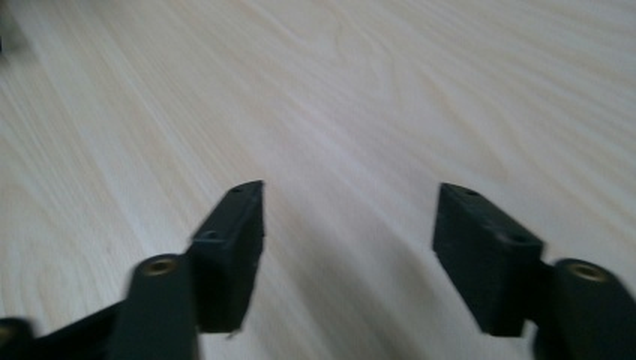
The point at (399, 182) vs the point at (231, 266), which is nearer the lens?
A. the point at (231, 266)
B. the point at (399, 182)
A
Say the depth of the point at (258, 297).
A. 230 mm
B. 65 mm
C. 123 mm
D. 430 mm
C
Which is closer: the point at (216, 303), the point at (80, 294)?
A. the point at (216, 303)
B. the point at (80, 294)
A
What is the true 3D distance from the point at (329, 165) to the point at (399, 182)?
31 mm
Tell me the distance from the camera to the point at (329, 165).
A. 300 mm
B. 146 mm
B
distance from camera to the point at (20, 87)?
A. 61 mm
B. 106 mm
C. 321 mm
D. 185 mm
D
